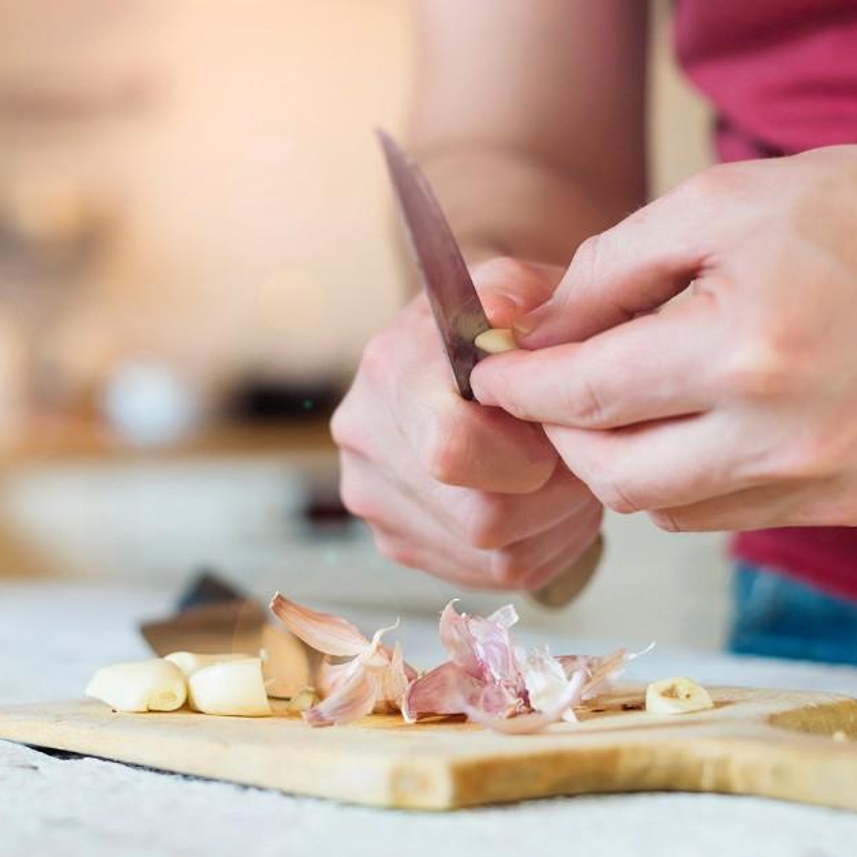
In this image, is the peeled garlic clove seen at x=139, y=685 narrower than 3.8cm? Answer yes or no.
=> yes
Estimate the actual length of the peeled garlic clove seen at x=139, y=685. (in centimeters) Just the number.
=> 3
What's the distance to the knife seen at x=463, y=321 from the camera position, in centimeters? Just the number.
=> 69
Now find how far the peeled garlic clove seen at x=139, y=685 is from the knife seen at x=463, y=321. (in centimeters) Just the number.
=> 15
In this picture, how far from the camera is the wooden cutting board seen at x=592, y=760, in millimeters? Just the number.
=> 610
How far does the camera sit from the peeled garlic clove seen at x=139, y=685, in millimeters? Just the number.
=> 700
